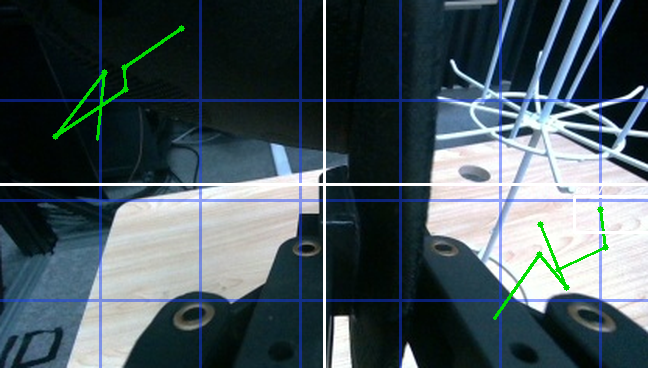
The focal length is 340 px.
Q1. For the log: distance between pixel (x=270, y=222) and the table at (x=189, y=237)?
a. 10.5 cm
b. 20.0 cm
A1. a

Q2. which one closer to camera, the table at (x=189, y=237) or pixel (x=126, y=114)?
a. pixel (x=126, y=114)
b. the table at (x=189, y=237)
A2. b

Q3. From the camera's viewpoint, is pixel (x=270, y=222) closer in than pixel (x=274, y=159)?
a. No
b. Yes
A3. b

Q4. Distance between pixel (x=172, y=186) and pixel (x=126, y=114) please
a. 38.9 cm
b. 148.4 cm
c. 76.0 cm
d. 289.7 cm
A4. a

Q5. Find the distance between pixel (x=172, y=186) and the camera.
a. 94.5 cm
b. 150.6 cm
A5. b

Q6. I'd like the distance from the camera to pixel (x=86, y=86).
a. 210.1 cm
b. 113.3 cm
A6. b

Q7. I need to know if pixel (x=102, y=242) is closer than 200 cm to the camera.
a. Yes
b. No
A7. a

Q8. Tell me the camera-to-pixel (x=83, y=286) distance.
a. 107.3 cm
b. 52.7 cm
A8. a

